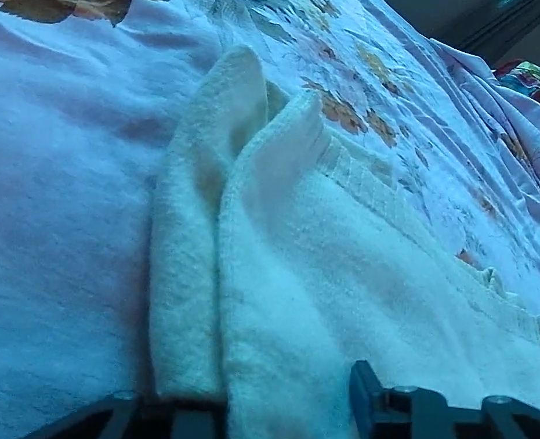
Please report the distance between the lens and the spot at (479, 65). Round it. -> 91 cm
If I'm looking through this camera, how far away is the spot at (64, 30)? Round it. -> 17 cm
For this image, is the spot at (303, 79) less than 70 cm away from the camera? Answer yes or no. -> yes
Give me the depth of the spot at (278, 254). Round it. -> 16 cm
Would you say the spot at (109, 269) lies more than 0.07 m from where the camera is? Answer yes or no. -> yes
